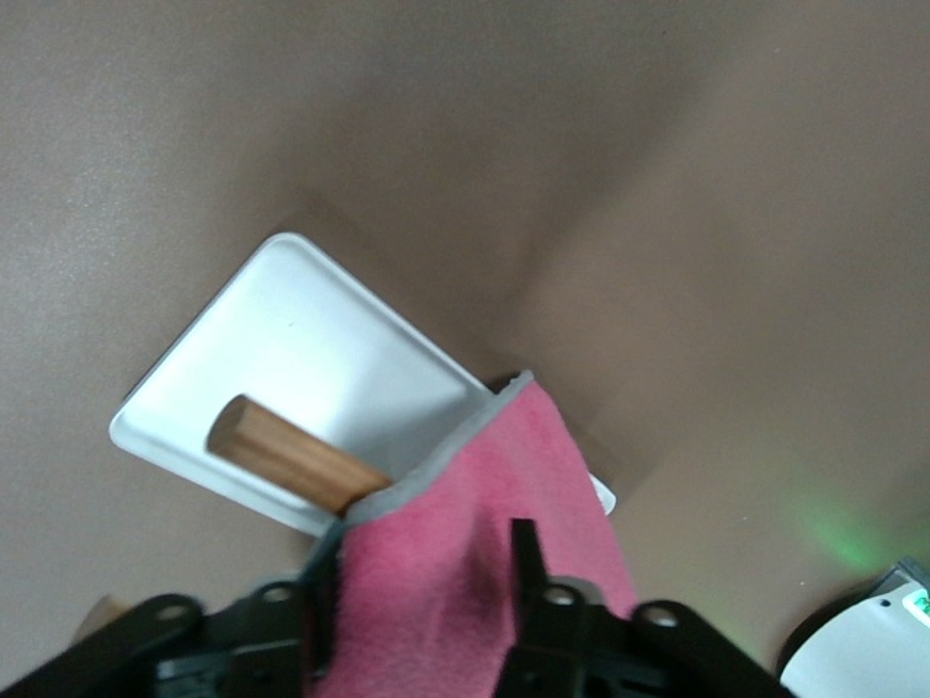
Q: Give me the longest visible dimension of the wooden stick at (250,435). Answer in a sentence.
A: I'd put the wooden stick at (250,435) at 3.7cm.
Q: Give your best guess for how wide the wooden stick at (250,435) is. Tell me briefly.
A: Approximately 1.2cm.
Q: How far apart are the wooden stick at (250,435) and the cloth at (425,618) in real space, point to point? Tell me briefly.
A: Approximately 5.4cm.
